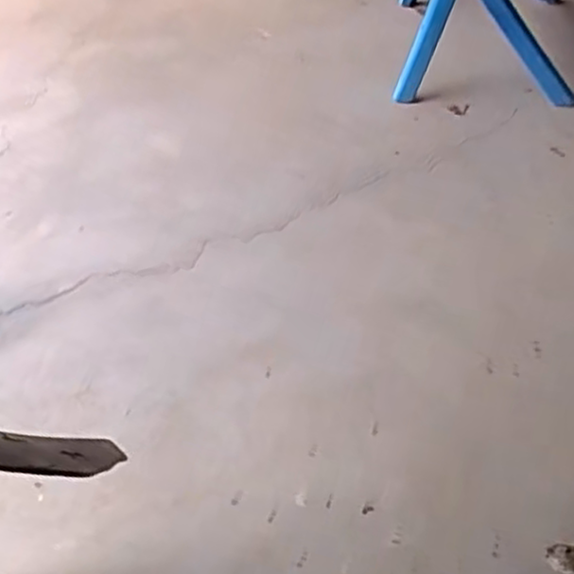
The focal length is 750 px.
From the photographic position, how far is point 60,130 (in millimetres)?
1610

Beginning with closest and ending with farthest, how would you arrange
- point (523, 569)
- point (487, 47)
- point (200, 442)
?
point (523, 569) → point (200, 442) → point (487, 47)

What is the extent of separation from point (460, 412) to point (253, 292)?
0.374m

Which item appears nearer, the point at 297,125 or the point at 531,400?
the point at 531,400

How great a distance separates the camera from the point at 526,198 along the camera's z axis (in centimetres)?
134.1

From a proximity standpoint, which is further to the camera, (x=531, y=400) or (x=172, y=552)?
(x=531, y=400)

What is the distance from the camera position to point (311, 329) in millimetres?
1167

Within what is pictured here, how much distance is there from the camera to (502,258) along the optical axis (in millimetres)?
1273

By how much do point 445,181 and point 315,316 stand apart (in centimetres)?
39.3

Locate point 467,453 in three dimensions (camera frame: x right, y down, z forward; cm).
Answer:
(25.4, 23.4, 103.7)

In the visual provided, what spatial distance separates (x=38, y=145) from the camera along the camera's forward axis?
5.117ft

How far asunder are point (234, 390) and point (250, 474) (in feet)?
0.452

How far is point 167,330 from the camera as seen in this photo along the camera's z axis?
1.205m

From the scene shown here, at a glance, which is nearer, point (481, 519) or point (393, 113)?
point (481, 519)

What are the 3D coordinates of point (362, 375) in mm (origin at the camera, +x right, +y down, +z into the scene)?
(116, 135, 1129)

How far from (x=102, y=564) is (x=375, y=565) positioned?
0.349m

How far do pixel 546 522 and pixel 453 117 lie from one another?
846mm

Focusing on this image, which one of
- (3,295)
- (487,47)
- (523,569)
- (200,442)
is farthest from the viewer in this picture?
(487,47)

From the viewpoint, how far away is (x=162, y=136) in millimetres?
1542

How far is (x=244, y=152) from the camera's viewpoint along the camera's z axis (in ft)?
4.726

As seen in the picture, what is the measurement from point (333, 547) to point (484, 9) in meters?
1.010

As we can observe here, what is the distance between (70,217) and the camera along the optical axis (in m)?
1.430

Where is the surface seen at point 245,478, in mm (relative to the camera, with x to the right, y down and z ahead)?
(-56, 262, 1019)
